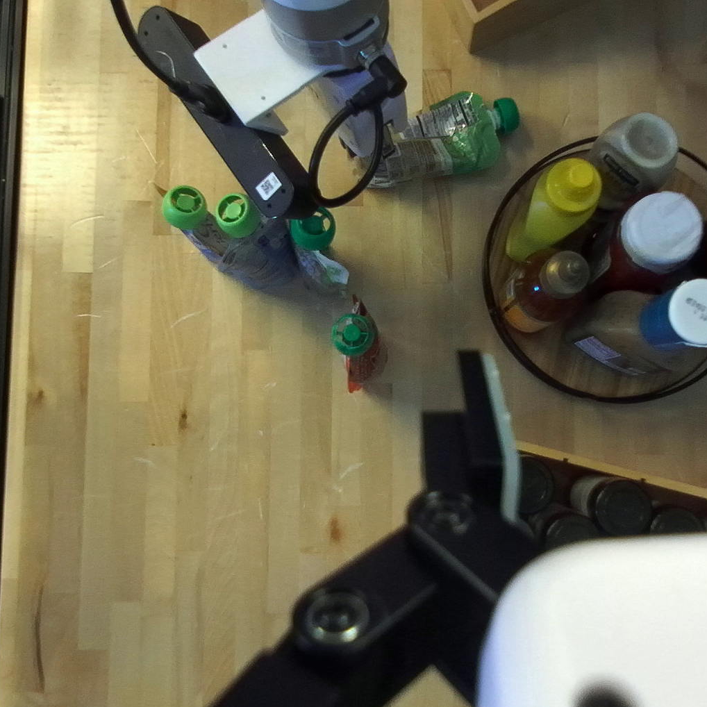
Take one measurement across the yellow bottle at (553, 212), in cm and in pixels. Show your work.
True size ≈ 4.2 cm
Edge pixels: (533, 192), (571, 231)
Apparent size = √((571 - 533)² + (231 - 192)²) = 54 px
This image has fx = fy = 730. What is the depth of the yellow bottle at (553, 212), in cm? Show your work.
Distance from the camera = focal length · true size / apparent size = 730 · 4.2 / 54 = 56.8 cm
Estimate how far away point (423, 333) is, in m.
0.684
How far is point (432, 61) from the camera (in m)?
0.704
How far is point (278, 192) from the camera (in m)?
0.471
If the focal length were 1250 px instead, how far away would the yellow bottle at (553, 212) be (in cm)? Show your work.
Distance from the camera = focal length · true size / apparent size = 1250 · 4.2 / 54 = 97.2 cm
